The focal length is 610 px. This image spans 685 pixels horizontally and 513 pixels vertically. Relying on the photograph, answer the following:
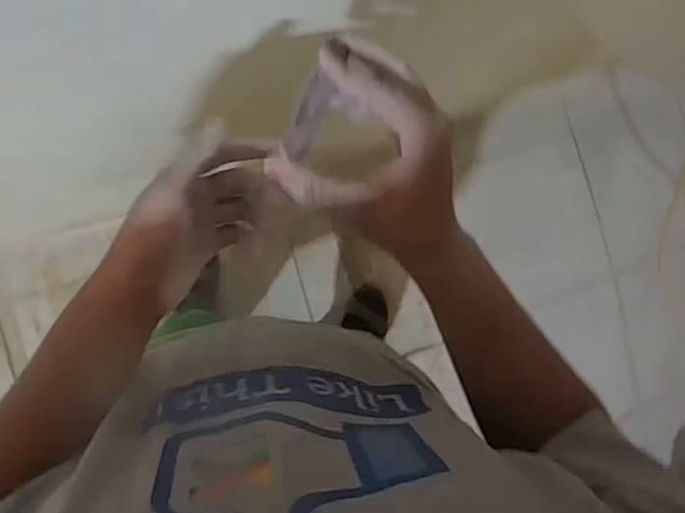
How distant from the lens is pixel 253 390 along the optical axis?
14.74 inches

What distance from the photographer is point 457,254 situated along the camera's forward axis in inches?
15.50

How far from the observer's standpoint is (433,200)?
1.254 ft

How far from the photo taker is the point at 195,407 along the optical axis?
0.36m

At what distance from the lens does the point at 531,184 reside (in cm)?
155.6

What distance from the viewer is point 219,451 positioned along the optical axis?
31.3 cm

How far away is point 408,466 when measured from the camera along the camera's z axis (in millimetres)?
306

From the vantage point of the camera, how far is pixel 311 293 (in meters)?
1.44
